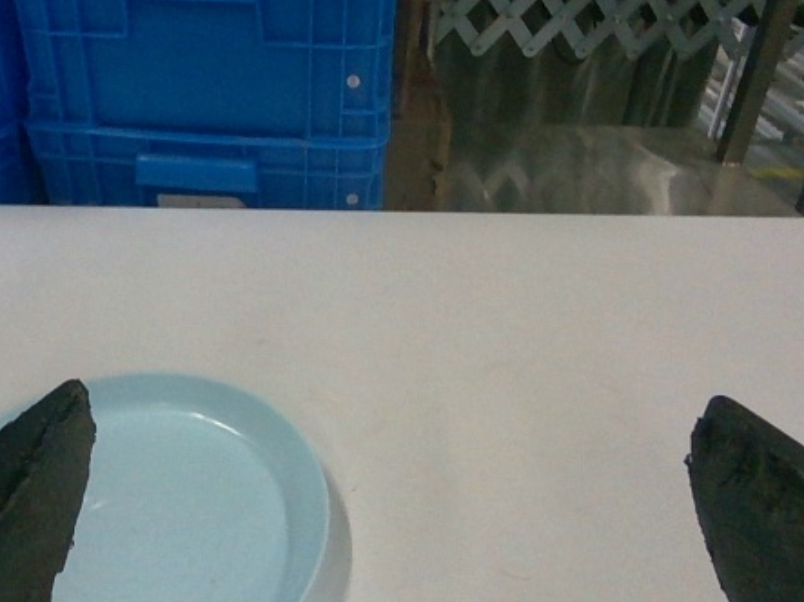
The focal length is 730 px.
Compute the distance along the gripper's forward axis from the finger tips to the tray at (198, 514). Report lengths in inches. 6.0
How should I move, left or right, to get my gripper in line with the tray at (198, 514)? left
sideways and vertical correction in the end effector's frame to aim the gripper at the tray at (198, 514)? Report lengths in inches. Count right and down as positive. -2.8, 8.0
